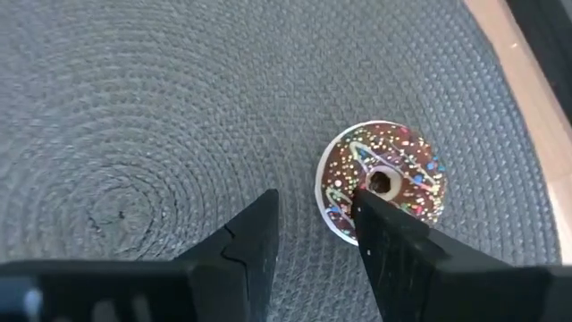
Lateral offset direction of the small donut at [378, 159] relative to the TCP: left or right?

right

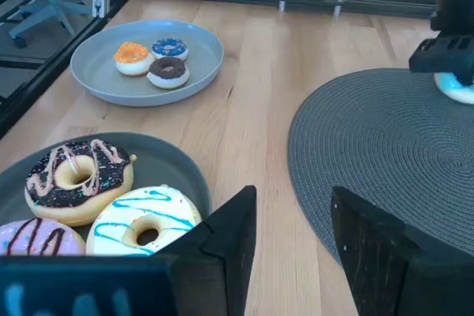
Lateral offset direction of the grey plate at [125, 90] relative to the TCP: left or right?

left

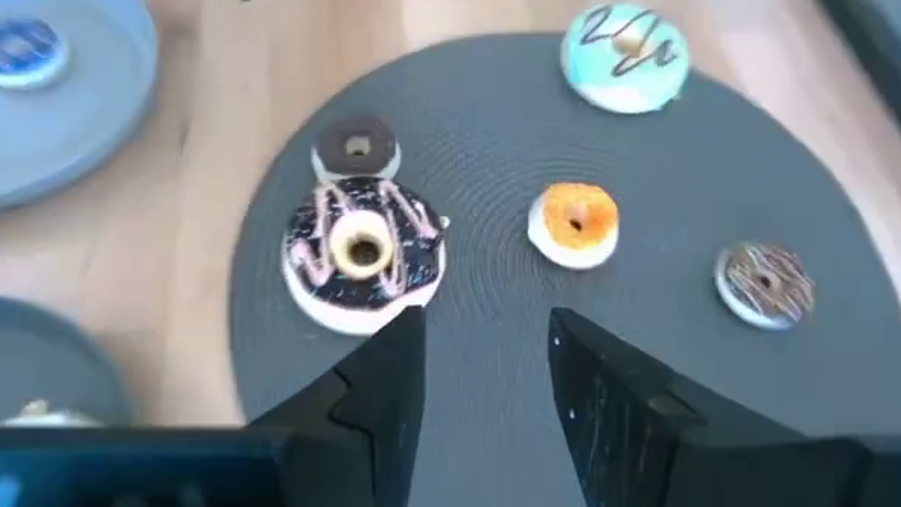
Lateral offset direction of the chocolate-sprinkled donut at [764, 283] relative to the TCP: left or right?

right

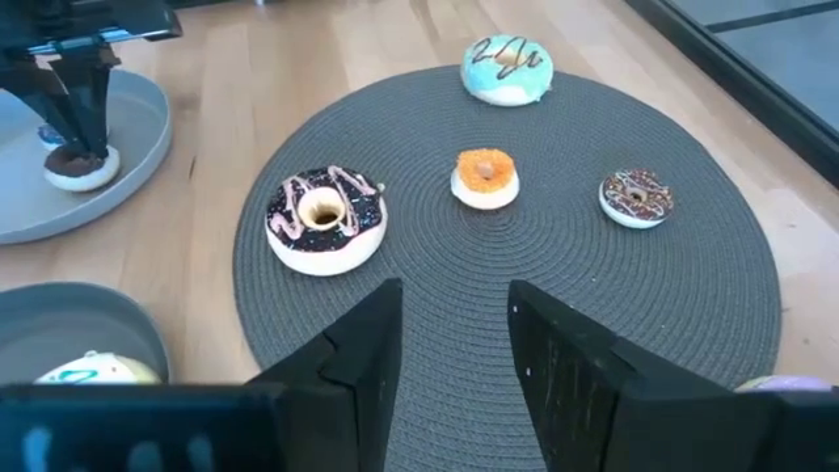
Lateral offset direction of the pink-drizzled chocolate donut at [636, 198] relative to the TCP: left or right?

right

